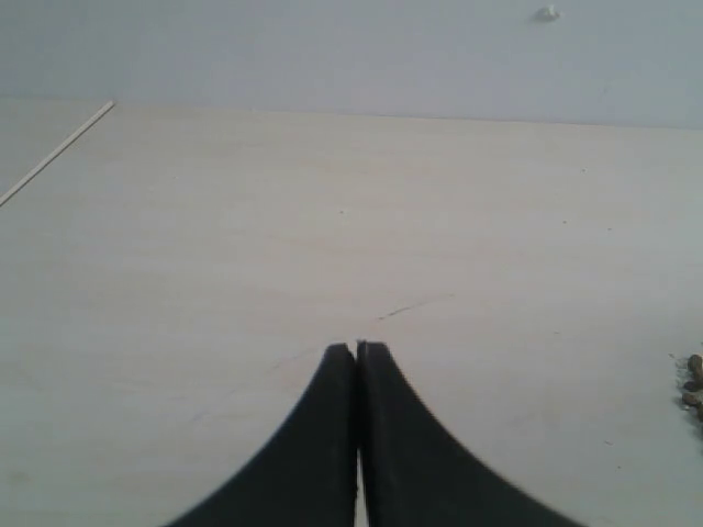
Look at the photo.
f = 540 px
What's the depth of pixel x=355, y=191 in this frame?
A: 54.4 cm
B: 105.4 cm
A
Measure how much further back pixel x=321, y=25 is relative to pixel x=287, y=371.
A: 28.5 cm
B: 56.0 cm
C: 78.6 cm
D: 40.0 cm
A
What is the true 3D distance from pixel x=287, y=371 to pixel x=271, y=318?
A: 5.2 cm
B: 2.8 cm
A
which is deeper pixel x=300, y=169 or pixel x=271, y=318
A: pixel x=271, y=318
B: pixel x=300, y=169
B
